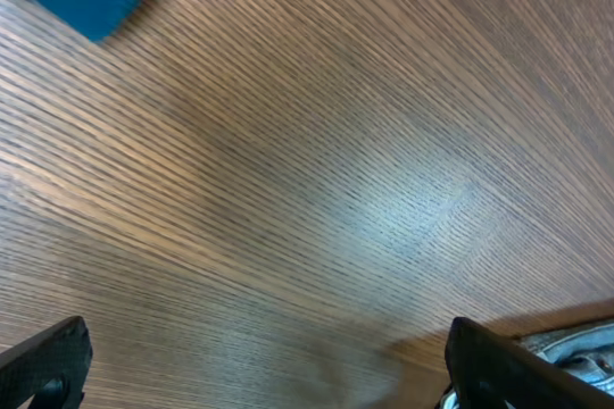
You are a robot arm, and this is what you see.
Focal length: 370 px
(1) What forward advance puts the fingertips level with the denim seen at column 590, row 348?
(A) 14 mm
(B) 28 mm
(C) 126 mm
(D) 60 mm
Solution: C
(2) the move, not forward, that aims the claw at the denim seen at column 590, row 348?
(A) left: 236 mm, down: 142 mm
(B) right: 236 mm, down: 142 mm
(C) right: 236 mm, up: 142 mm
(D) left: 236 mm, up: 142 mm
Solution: B
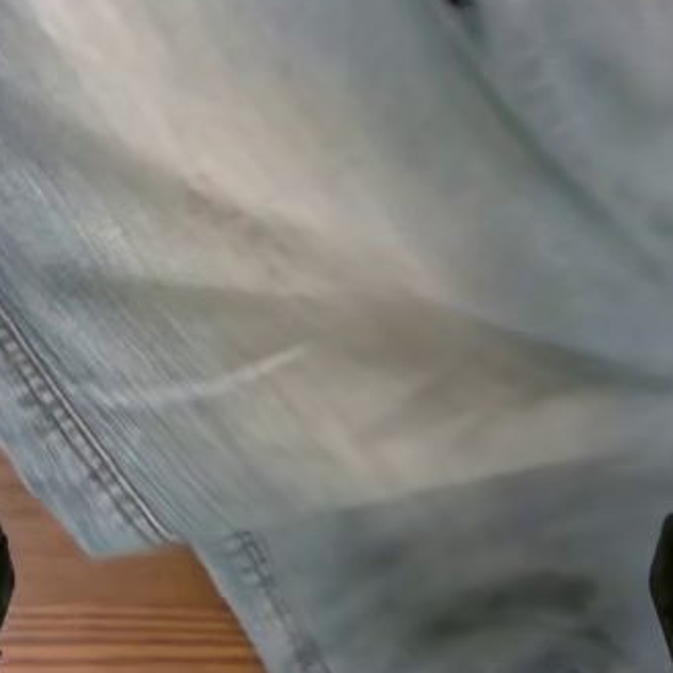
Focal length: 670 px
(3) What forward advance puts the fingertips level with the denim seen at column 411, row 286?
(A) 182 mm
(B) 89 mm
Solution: A
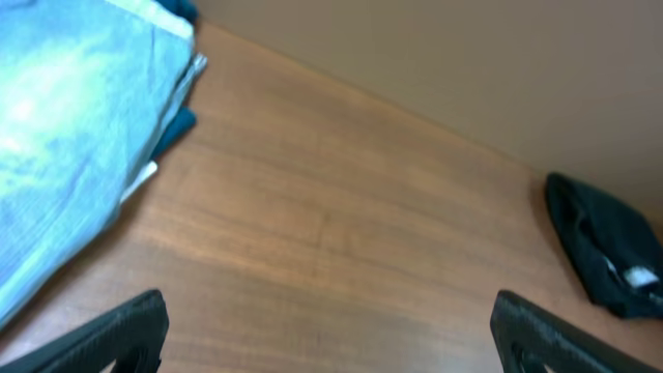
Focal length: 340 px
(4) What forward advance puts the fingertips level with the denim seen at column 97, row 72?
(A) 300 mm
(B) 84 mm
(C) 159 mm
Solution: A
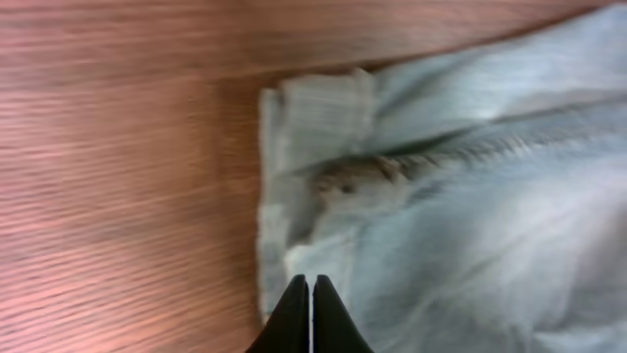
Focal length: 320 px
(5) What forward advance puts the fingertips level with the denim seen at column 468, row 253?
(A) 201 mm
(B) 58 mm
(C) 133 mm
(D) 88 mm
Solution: D
